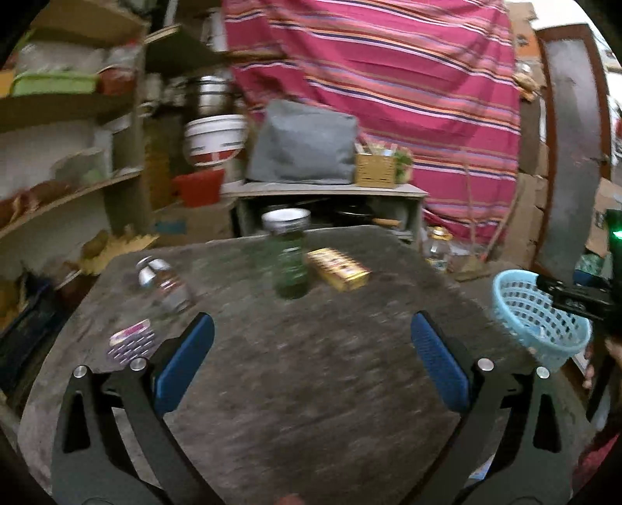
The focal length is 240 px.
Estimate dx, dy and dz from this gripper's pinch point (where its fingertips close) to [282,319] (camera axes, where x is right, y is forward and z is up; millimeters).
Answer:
(-40, 193, -65)

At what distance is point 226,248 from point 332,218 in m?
0.603

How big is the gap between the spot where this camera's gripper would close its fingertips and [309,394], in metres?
0.138

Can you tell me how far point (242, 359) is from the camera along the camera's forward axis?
25.6 cm

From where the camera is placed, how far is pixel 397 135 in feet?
3.768

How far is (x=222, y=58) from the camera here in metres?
0.947

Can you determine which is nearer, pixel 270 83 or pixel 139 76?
pixel 139 76

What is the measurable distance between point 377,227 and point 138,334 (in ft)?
1.885

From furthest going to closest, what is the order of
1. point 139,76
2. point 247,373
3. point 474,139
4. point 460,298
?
point 474,139 → point 139,76 → point 460,298 → point 247,373

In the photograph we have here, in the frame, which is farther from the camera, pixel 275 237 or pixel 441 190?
pixel 441 190

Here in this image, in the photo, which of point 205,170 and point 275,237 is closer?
point 275,237

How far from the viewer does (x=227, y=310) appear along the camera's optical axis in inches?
13.42

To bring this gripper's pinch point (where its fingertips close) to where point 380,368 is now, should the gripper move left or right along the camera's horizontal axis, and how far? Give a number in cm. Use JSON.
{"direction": "right", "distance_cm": 7.6}

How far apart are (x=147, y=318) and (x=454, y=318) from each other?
18.36 inches

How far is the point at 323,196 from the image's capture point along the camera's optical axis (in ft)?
3.382

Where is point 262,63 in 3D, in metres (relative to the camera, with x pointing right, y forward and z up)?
(-0.260, 0.998, 0.992)

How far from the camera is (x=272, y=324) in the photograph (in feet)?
1.029

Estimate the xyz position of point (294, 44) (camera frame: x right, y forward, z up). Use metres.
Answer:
(-0.084, 0.929, 1.067)

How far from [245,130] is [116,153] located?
0.626m

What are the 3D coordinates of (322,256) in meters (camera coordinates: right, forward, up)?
(0.021, 0.449, -0.016)

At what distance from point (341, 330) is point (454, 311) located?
17.3cm

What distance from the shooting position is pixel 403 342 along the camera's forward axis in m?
0.266

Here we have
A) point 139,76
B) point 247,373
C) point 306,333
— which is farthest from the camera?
point 139,76

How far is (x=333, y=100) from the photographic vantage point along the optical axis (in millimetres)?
1078

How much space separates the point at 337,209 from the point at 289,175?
25.3cm

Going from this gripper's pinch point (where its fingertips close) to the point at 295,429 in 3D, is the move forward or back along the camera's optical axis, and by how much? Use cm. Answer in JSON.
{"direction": "forward", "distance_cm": 4.2}

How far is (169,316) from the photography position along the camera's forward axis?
319mm
